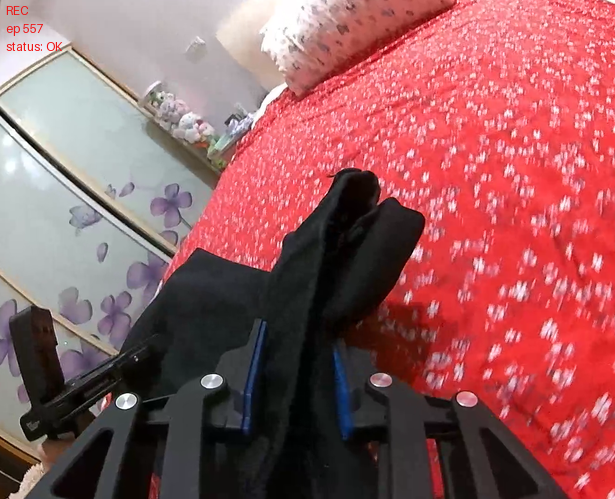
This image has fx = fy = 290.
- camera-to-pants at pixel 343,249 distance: 14.7 cm
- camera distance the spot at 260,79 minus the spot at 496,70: 120.4 cm
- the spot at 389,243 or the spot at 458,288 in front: the spot at 389,243
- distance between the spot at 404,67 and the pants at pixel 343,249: 54.2 cm
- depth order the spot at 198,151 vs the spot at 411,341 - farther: the spot at 198,151
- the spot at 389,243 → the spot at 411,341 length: 8.0 cm
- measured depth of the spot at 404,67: 48.5 cm
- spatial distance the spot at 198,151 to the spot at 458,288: 204.2 cm
